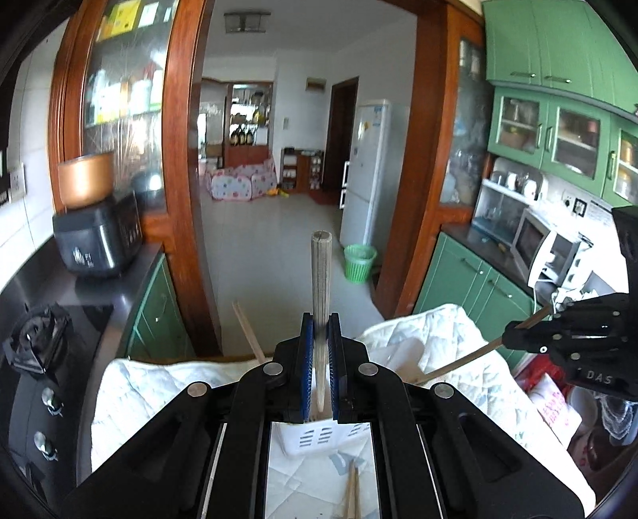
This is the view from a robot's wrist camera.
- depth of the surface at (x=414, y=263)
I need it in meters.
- I'd say 1.34 m.
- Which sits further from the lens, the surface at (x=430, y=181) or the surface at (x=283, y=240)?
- I think the surface at (x=283, y=240).
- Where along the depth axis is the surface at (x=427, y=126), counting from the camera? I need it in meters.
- Depth: 1.05 m.
